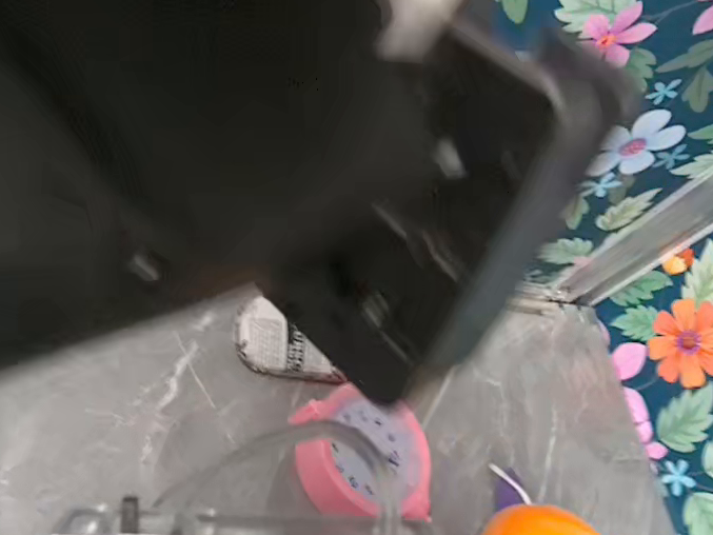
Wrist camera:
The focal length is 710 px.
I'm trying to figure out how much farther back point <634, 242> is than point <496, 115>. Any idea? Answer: approx. 728 millimeters
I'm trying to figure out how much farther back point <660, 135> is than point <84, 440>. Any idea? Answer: approx. 248 millimeters
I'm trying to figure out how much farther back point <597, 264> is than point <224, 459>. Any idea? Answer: approx. 327 millimeters
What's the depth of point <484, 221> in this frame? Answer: approx. 114 millimeters
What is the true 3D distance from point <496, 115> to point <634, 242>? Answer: approx. 776 millimeters
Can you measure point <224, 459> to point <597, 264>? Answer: approx. 507 millimeters
